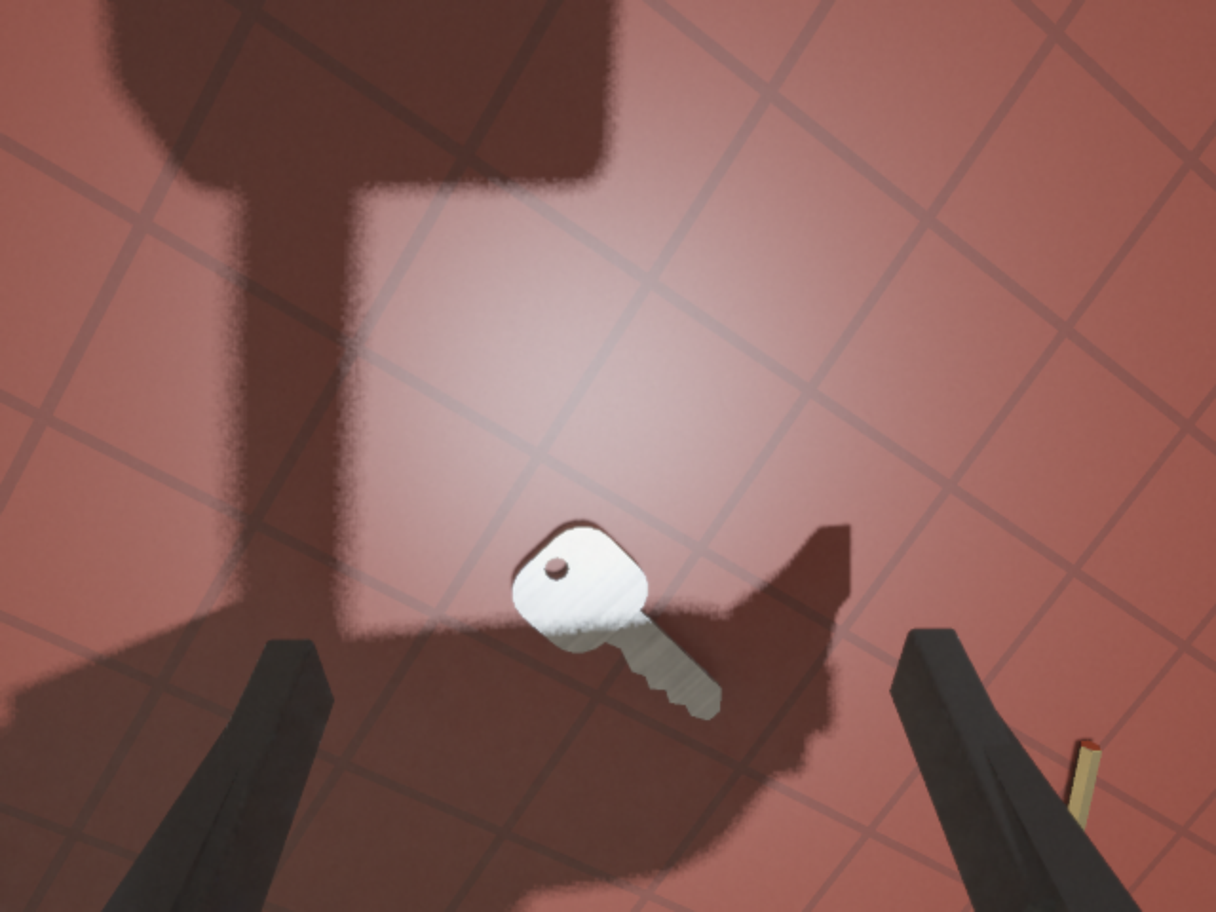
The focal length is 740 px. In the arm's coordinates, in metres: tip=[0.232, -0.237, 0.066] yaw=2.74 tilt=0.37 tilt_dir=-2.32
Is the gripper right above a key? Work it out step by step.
Key: at (608, 612)
Going straight down, the gripper lands at: (596, 608)
Gap right in the image ≈ 0.002 m
Gap up in the image ≈ -0.001 m
Image right, in the arm's axes = (cos(yaw), sin(yaw)) = (cos(2.74), sin(2.74)) = (-0.920, 0.391)
Image up, in the arm's axes = (-sin(yaw), cos(yaw)) = (-0.391, -0.920)
Move = gap right × image right + gap up × image up = 0.002 × (-0.920, 0.391) + (-0.001) × (-0.391, -0.920) = (-0.001, 0.002) m
Goal = tip + move = (0.232, -0.237) + (-0.001, 0.002) = (0.231, -0.235) m
Distance to move = √((-0.001)² + 0.002²) = 0.002 m
Lined up (within 0.02 m)? 0.002 < 0.02, so yes
